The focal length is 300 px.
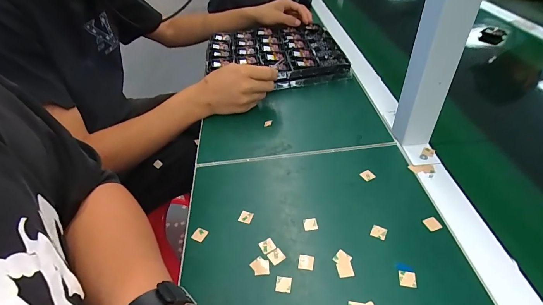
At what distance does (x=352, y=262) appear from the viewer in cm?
31.7

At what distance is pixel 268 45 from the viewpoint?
2.227ft

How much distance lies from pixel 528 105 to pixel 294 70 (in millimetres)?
1125

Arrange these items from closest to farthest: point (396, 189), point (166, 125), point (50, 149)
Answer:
point (50, 149), point (396, 189), point (166, 125)

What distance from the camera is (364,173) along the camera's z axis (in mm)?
407

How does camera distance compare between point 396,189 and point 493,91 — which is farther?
point 493,91

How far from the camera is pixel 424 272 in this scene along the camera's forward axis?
304 mm

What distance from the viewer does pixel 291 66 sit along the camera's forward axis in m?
0.590

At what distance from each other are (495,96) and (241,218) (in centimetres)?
125.4

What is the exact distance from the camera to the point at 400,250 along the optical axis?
1.052 feet

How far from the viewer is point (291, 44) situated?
2.190ft

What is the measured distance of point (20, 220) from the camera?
182 millimetres

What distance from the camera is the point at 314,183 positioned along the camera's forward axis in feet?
1.314

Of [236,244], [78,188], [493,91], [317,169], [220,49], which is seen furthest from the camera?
[493,91]

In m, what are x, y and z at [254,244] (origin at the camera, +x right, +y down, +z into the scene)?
(-0.019, 0.104, 0.340)

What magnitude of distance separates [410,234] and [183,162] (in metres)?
0.533

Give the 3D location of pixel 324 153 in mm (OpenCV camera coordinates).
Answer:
(78, 1, 445)

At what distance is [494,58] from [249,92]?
1.006 meters

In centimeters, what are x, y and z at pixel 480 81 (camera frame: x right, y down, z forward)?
(78.0, -26.6, 112.7)

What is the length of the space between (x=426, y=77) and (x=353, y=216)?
196 mm

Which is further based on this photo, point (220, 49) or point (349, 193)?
point (220, 49)

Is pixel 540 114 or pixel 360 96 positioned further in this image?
pixel 540 114

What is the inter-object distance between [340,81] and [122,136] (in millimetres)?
416
